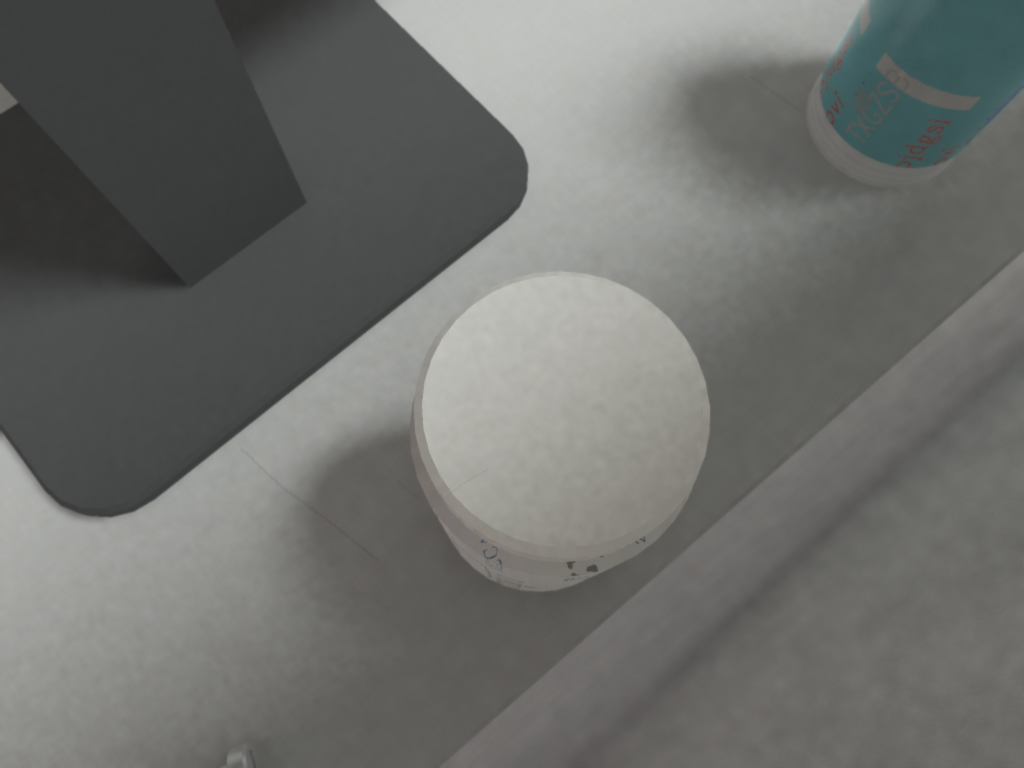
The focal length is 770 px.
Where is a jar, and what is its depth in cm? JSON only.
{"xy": [557, 428], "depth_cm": 16.4}
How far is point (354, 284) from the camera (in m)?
0.29
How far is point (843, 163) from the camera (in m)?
0.32
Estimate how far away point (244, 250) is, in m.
0.30
